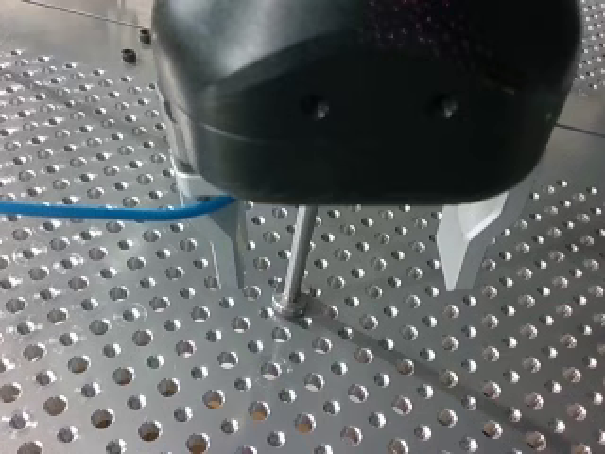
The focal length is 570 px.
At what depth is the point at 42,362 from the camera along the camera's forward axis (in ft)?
0.803

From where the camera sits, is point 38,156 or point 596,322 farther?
point 38,156

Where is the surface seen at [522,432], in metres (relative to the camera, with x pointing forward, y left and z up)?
(0.252, -0.097, -0.090)

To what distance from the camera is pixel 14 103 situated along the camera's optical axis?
36.7 centimetres

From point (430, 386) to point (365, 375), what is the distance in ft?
0.098

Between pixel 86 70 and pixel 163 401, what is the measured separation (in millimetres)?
256

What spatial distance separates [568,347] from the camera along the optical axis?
0.292 meters

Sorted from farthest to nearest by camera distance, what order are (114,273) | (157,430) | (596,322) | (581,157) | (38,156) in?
(581,157), (38,156), (596,322), (114,273), (157,430)

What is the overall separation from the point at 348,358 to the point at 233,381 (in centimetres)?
5.4

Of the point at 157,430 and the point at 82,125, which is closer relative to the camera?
the point at 157,430

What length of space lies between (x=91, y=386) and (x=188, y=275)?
70mm

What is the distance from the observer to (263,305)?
0.921ft

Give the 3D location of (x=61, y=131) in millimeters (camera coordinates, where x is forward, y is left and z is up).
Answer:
(352, 147, 58)

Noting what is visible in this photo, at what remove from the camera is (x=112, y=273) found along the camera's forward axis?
0.285 meters

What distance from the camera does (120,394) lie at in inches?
9.43

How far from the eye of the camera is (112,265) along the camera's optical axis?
285 mm

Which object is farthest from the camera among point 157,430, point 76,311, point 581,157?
point 581,157

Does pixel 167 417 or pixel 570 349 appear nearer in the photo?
pixel 167 417

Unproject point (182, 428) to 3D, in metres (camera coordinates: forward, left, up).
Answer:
(0.233, 0.049, -0.082)

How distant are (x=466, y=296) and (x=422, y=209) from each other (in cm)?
6.6

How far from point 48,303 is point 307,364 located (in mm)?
123

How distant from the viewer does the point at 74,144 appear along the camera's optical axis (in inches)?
13.54

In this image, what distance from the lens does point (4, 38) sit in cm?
41.1
